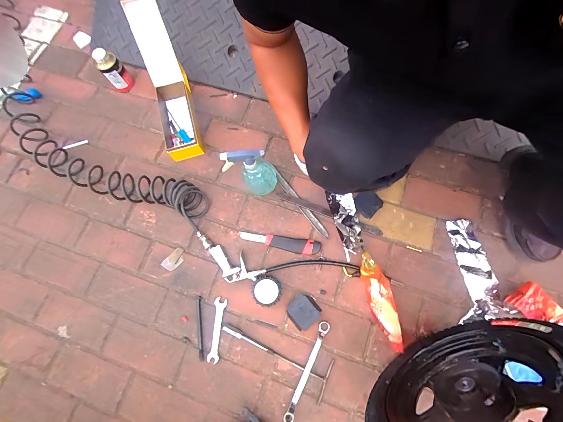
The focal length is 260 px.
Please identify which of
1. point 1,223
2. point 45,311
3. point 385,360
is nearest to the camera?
point 385,360

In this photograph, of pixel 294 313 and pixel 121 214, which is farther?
pixel 121 214

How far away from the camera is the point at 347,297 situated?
631 mm

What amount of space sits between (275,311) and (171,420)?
0.330 meters

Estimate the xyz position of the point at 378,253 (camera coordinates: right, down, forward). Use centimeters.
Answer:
(24.6, 10.8, 65.3)

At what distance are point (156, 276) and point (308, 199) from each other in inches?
17.48

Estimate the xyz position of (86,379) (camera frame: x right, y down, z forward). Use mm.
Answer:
(-467, 404, 615)

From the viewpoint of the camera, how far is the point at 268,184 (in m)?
0.672

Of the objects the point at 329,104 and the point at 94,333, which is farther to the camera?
the point at 94,333

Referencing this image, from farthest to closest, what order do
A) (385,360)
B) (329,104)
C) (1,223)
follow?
(1,223)
(385,360)
(329,104)

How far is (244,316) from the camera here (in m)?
0.638

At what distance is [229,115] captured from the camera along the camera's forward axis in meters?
0.783

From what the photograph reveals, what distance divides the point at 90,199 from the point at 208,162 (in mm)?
345

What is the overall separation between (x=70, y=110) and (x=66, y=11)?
0.403m

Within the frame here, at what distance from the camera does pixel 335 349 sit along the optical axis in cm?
60.6

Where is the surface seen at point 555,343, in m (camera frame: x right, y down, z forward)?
(0.398, 0.192, 0.373)

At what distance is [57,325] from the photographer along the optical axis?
0.656 metres

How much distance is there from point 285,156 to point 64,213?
640mm

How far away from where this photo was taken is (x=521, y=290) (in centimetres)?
58.1

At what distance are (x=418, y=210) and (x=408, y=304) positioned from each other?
24.3 centimetres

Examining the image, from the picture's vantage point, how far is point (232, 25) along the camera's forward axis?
2.501ft

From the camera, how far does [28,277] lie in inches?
27.05

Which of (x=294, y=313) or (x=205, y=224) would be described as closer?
(x=294, y=313)
